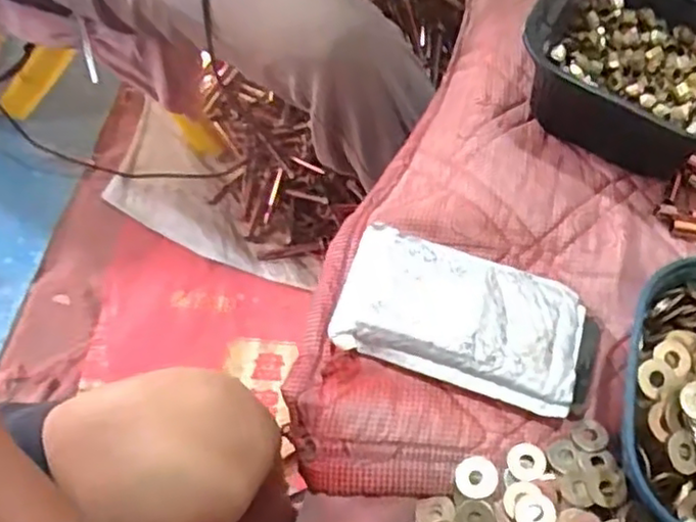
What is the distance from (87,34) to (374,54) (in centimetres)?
38.1

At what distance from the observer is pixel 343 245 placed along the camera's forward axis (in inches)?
20.39

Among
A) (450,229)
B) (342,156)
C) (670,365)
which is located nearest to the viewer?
(670,365)

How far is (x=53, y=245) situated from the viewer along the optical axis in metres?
1.023

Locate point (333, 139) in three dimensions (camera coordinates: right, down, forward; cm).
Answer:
(-1.0, -12.3, 74.4)

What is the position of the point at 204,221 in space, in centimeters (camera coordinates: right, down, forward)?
(-19.5, -5.3, 104.6)

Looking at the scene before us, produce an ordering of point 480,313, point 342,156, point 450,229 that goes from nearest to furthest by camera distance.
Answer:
1. point 480,313
2. point 450,229
3. point 342,156

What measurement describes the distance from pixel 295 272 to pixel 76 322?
0.947ft

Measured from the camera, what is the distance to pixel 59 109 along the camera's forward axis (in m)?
1.143

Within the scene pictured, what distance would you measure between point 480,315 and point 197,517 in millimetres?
210

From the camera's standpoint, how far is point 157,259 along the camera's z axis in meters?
1.015

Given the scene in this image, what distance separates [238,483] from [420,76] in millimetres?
457

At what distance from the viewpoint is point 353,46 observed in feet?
2.177

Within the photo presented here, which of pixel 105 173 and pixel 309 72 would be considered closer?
pixel 309 72

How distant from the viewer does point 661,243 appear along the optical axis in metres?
0.514

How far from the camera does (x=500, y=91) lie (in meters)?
0.573

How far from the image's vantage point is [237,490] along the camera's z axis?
40.6cm

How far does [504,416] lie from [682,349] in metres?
0.121

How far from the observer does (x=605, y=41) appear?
56.1 cm

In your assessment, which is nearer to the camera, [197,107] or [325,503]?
[325,503]

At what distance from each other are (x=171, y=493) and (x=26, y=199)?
76.7 cm

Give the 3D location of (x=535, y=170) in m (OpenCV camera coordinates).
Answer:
(0.144, -0.069, 0.525)

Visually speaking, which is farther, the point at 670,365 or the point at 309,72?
the point at 309,72
